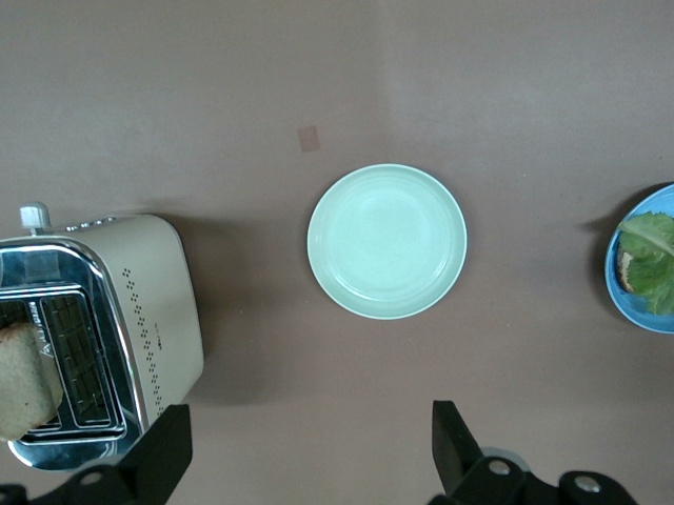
**Turn this picture through a half turn: is the toaster then on the right or left of it?**
right

**Sliding the toaster straight sideways out of the frame, which way is the longer trip, right or left?**
right

